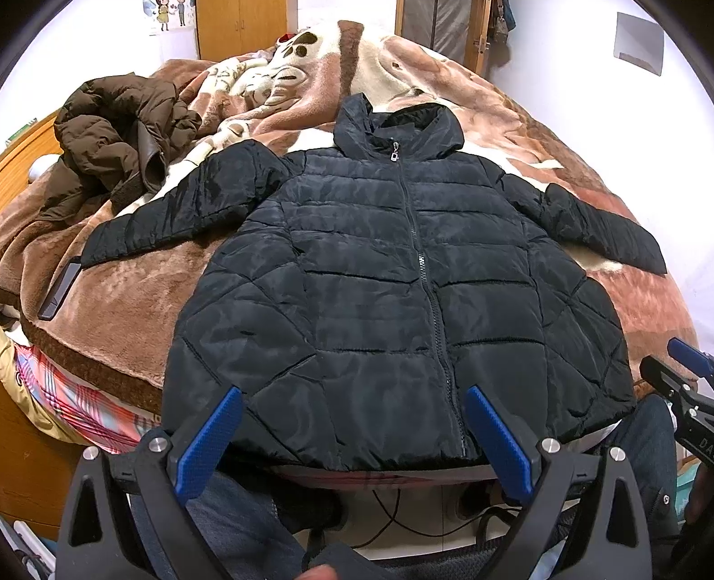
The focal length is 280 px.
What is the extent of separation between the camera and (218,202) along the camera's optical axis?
0.354 metres

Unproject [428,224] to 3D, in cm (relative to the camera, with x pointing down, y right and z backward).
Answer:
(-9.0, 9.8, -36.6)

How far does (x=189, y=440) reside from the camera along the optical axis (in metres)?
0.065

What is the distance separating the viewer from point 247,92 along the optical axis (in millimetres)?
637

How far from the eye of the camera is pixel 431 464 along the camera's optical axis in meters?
0.166

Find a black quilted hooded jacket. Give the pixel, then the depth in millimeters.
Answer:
(393, 285), 284 millimeters

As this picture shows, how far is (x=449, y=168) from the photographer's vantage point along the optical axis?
45.0 cm

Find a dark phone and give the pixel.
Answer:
(60, 290)

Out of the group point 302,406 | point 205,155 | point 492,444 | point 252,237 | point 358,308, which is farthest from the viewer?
point 205,155

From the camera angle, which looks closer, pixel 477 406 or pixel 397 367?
pixel 477 406

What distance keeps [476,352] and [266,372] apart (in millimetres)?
181

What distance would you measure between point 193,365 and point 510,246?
383 millimetres

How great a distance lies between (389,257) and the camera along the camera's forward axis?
313 mm

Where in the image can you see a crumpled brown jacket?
[114, 146]

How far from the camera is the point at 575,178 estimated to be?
1.718ft

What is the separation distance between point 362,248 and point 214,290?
168 millimetres

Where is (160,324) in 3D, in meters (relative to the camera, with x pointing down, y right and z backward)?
(0.036, -0.222, -0.256)

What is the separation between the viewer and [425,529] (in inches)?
16.95

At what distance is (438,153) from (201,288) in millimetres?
460

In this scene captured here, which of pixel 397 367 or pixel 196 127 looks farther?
pixel 196 127
